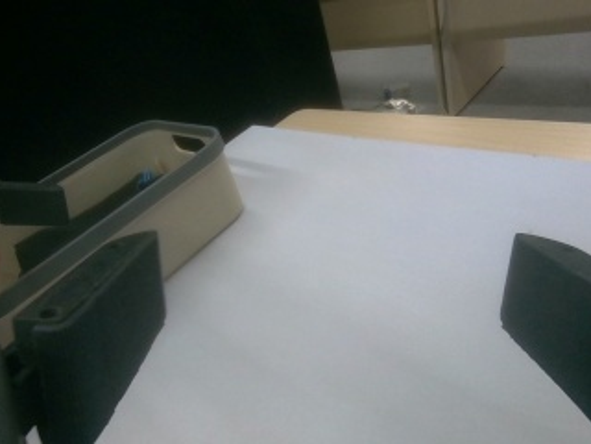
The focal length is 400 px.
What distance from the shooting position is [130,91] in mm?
1107

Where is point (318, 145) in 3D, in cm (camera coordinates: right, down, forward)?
(2.9, -9.7, 51.0)

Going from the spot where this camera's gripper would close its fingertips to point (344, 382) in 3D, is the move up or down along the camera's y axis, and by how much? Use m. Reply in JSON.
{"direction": "down", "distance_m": 0.093}

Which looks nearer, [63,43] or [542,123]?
[542,123]

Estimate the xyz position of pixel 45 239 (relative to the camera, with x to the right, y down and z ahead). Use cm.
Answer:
(-27.5, 1.9, 43.9)

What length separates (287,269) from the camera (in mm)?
347

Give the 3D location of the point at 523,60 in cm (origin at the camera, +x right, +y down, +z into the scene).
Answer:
(119.8, -84.9, 209.4)

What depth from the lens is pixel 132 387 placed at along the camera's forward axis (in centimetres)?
29.6

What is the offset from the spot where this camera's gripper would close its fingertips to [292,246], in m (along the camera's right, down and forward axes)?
(-0.011, 0.016, 0.256)

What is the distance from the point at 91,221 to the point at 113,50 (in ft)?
2.51

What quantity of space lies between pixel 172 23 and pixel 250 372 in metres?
1.10

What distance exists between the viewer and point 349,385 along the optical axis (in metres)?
0.25

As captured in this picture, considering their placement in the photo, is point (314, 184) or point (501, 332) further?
point (314, 184)

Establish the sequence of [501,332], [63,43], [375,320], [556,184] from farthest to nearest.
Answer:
[63,43], [556,184], [375,320], [501,332]

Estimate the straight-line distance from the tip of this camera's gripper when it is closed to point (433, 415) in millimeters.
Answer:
159

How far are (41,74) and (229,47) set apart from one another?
0.53 meters

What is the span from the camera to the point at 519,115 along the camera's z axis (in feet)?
5.59

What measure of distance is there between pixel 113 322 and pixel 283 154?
461 mm

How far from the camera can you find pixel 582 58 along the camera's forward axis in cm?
192.5

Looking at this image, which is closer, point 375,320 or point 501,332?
point 501,332

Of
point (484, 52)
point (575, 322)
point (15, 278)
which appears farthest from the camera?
point (484, 52)

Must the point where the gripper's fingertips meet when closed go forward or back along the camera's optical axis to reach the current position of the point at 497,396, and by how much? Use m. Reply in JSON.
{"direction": "forward", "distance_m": 0.103}

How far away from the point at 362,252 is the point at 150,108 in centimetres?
101.7

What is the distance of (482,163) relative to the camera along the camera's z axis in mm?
376

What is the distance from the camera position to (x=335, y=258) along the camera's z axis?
0.34m

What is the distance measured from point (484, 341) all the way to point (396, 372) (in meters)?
0.06

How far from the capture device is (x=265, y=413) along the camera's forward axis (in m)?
0.25
